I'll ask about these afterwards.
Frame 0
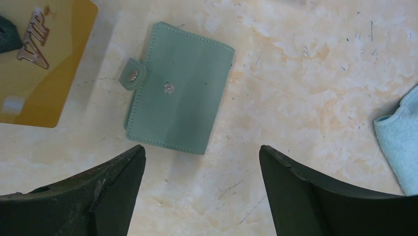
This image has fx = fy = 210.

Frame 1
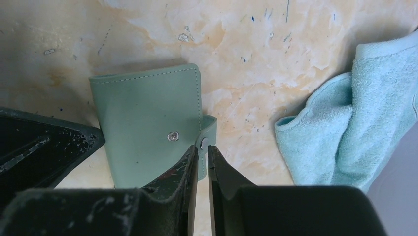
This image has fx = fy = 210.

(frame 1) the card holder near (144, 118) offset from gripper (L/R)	4 centimeters left
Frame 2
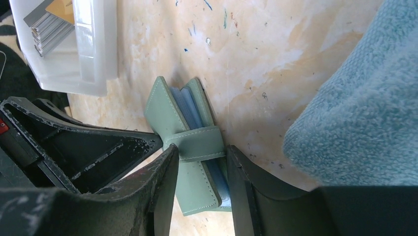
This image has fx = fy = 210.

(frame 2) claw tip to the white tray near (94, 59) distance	16 centimeters
